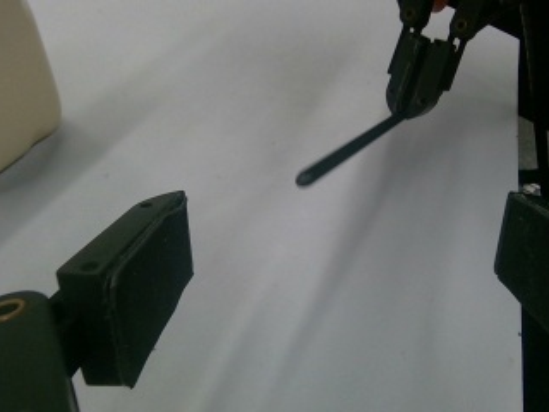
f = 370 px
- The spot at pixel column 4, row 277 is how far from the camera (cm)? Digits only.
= 18.1
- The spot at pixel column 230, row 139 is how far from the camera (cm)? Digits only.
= 25.6
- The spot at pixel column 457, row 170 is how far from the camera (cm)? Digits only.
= 28.5
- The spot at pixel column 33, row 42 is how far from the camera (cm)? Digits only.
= 18.4
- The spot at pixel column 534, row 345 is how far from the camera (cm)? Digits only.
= 21.1
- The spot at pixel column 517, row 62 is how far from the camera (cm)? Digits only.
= 40.6
